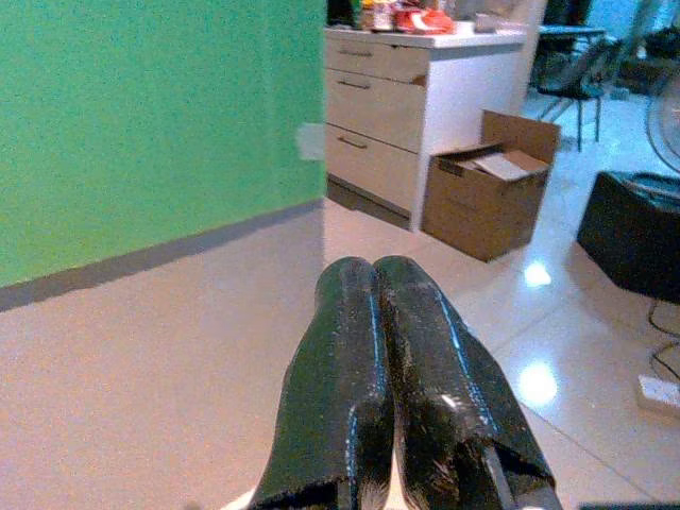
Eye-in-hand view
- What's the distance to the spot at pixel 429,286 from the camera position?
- Approx. 81 millimetres.
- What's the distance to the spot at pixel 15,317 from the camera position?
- Approx. 408 millimetres.
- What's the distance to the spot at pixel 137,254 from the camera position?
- Approx. 453 millimetres.
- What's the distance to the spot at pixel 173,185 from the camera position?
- Approx. 442 millimetres.
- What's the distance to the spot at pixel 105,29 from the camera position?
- Approx. 358 millimetres.
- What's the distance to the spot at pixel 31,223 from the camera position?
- Approx. 380 millimetres.
